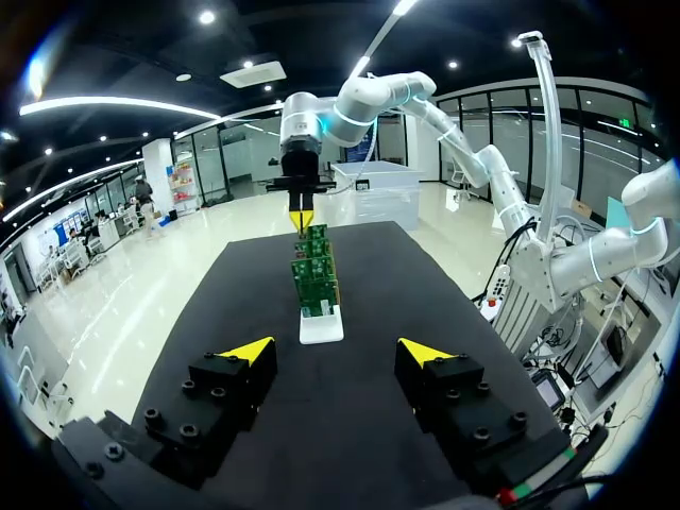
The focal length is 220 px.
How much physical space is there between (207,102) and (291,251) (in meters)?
4.936

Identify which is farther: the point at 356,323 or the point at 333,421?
the point at 356,323

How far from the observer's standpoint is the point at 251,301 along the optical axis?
1.632ft

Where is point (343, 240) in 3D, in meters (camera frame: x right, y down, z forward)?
(0.005, -0.062, 0.773)

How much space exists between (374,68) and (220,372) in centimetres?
465.4

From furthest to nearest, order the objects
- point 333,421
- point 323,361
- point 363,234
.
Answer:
point 363,234
point 323,361
point 333,421

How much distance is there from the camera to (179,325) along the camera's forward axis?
41.3cm

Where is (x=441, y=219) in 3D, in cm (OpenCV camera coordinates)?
(156.5, -61.7, 325.1)

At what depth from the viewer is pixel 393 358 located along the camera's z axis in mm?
334

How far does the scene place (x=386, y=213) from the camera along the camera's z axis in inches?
103.03

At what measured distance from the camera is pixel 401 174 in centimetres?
246.9

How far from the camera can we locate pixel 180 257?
8.879 ft

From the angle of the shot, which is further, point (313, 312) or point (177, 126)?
point (177, 126)

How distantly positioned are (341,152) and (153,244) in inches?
187.50

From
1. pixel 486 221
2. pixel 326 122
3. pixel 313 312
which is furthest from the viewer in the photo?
pixel 486 221

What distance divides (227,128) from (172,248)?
3.596m

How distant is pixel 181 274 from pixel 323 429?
283.8 cm

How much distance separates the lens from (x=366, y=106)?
401mm

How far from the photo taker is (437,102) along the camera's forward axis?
454.8cm

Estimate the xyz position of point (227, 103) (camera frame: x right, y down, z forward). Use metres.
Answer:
(-2.613, -3.544, 3.707)

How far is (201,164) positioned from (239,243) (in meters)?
5.780

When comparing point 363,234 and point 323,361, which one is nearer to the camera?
point 323,361

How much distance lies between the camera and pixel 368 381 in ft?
0.981
